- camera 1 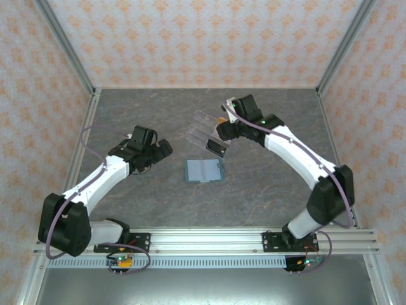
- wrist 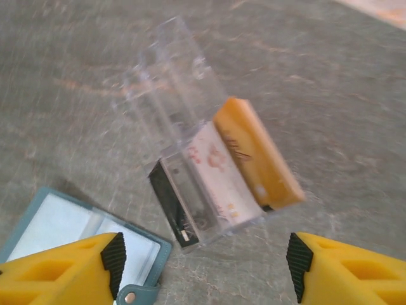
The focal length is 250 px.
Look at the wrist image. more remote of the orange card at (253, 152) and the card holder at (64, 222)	The card holder.
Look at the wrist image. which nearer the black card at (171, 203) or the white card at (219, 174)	The white card.
